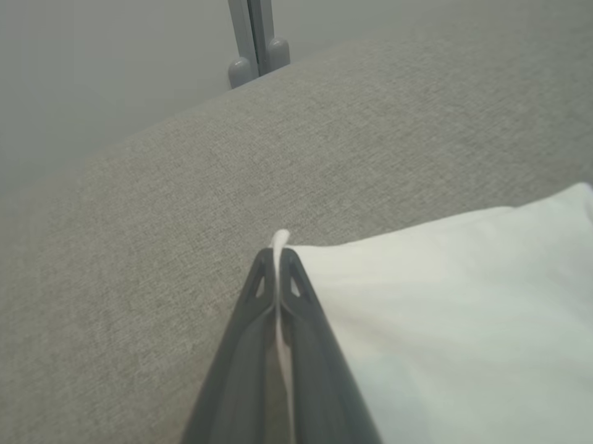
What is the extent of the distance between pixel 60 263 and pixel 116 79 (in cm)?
34.6

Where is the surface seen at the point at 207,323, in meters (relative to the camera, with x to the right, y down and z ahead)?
(-0.030, 0.035, 0.101)

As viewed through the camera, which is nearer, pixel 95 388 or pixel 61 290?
pixel 95 388

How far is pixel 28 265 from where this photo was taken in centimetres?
12.4

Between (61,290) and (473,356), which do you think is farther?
(61,290)

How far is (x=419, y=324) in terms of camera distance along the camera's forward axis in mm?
94

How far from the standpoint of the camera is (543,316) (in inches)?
3.64

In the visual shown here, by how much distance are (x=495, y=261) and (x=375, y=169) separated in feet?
0.195

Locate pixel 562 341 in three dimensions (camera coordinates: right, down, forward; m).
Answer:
(0.079, 0.035, 0.088)

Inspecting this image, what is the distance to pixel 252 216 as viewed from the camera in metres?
0.128

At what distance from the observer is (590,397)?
79 mm

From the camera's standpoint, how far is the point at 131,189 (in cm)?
14.7

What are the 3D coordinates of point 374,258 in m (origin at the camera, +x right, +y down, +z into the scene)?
(0.028, 0.013, 0.110)

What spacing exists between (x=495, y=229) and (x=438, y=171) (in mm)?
35

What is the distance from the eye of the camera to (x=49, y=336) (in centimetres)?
10.3

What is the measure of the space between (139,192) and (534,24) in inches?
11.01

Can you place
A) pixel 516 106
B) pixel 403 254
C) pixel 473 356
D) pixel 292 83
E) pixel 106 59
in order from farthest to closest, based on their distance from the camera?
1. pixel 106 59
2. pixel 292 83
3. pixel 516 106
4. pixel 403 254
5. pixel 473 356

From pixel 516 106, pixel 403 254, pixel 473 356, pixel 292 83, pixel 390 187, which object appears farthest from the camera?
pixel 292 83

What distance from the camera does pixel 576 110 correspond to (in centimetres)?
15.4

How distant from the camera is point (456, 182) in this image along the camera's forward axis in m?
0.130

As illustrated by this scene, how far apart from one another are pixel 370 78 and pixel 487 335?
155 mm

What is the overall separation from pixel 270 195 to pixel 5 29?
1.200ft

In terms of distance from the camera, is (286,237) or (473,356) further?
(286,237)
